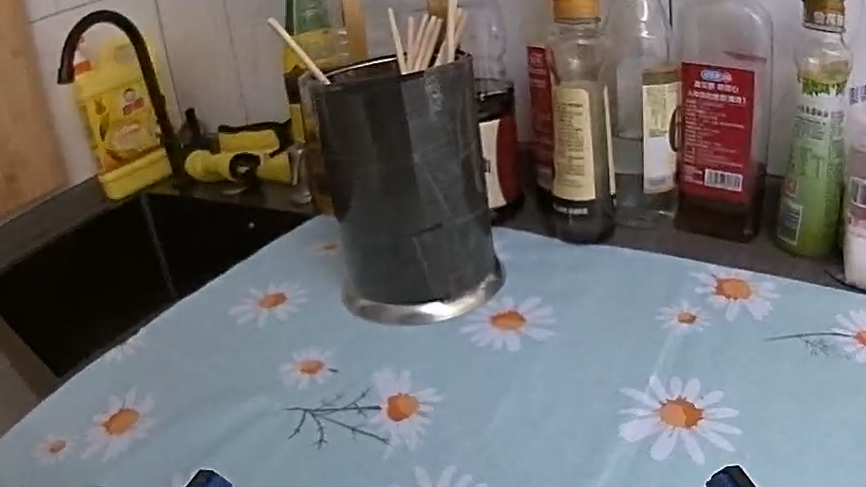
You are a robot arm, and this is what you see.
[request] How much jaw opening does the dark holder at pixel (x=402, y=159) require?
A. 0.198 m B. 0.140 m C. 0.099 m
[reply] C. 0.099 m
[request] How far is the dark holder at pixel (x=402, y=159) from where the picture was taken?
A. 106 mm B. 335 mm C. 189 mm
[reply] B. 335 mm
